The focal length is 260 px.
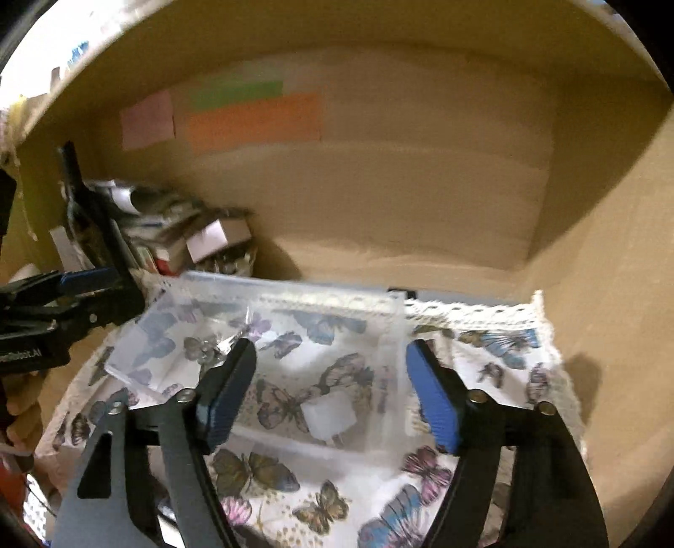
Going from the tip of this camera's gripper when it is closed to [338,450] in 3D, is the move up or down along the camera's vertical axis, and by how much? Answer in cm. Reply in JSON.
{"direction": "down", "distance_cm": 10.9}

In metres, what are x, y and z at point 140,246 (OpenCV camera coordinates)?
(-0.275, -0.047, 0.300)

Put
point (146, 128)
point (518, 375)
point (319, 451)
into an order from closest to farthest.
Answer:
1. point (319, 451)
2. point (518, 375)
3. point (146, 128)

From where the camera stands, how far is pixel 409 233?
0.343m

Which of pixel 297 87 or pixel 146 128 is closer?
pixel 297 87

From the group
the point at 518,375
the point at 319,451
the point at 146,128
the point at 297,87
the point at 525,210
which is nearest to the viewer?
the point at 319,451

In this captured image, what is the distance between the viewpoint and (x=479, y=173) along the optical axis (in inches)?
10.69

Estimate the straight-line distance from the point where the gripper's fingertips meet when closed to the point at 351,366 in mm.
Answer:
146

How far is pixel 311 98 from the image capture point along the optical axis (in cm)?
26.2

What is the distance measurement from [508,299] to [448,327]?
0.147 m

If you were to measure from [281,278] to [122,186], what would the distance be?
291mm

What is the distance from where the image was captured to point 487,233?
0.313m

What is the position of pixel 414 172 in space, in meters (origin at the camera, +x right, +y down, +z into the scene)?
(0.105, -0.134, 0.295)

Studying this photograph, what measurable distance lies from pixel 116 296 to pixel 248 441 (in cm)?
28.3

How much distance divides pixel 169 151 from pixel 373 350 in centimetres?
42.8

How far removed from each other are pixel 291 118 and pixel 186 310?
0.968 ft

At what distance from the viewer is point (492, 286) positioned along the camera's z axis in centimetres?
35.3

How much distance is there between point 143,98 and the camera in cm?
27.0

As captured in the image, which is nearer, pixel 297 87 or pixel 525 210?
pixel 297 87

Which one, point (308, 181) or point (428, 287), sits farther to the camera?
point (428, 287)

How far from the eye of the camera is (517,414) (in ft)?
0.205

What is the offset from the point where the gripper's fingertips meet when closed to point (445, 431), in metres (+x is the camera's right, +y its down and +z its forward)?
(0.036, 0.013, -0.061)

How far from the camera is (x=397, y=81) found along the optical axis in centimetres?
23.0

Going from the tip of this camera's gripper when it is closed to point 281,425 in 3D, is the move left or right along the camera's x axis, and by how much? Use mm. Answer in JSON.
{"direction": "left", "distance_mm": 46}

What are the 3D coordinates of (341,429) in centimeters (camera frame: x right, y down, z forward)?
(1.0, 13.3, 20.4)

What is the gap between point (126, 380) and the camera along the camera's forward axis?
22.5 centimetres

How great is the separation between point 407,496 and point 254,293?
298 millimetres
